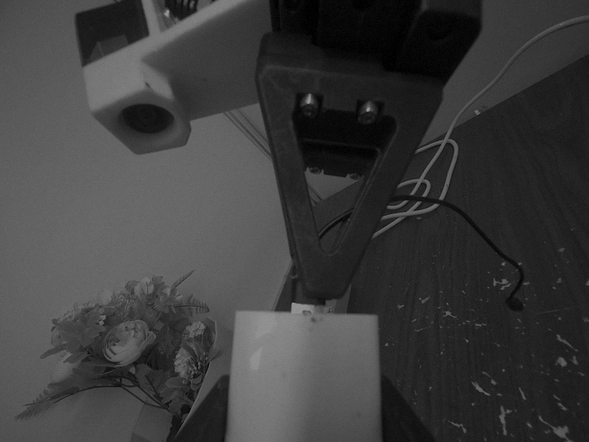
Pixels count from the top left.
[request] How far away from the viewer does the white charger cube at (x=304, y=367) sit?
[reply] 6.8 cm
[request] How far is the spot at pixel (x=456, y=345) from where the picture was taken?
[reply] 27.4 cm
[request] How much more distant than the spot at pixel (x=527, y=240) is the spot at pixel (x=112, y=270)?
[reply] 17.1 cm
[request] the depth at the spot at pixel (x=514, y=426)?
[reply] 20.0 cm
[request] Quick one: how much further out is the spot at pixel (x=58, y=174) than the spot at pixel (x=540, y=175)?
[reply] 12.5 cm
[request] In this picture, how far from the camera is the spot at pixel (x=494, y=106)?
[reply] 47.4 cm
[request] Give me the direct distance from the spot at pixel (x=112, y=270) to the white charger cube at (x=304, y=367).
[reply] 51.7 cm
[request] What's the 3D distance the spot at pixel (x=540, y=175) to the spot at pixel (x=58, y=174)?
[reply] 75.1 cm
